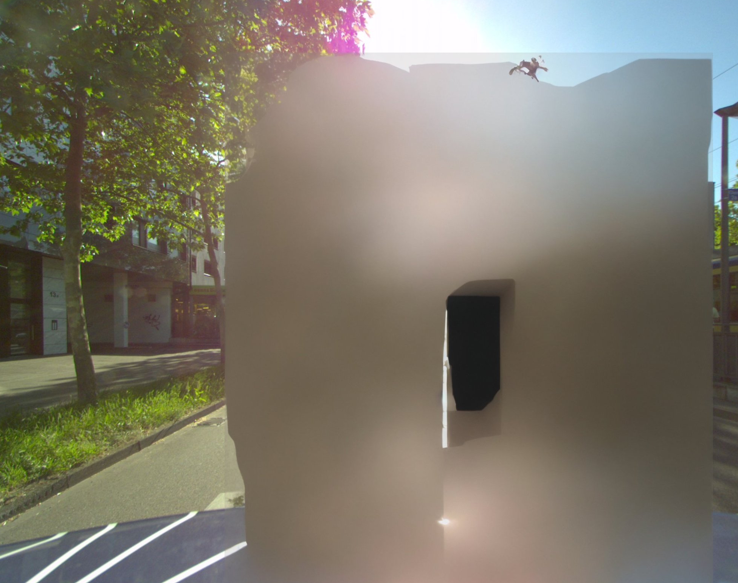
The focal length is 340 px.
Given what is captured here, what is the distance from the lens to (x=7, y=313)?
48.2 feet

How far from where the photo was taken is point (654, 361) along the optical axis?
6238mm

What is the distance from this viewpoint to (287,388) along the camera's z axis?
922 centimetres

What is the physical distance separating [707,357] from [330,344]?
22.9m

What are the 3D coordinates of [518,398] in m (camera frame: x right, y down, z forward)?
(3.14, 2.21, 6.70)

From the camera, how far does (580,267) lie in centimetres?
4556

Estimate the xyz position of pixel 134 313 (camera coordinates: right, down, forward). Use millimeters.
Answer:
(-15494, 1583, 24700)

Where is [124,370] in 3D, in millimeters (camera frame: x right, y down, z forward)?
(-8236, 2726, 12375)

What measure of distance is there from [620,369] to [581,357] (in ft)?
4.12

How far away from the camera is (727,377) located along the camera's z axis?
473cm

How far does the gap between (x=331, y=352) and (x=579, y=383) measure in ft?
47.7

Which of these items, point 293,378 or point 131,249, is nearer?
point 293,378

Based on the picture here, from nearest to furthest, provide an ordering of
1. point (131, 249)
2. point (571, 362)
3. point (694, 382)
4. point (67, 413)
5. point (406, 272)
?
point (694, 382) → point (67, 413) → point (571, 362) → point (131, 249) → point (406, 272)

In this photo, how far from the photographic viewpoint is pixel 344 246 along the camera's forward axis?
2588 centimetres

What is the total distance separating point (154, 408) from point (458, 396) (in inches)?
220

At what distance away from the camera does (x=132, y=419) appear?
5.41m

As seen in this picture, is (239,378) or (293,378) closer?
(239,378)

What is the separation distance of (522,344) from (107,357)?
18.0 metres

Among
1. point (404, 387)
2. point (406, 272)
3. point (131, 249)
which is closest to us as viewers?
point (404, 387)

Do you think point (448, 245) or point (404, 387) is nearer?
point (404, 387)

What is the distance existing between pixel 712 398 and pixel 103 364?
58.8 ft

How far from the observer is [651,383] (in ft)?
20.0

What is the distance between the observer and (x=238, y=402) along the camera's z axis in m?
7.57
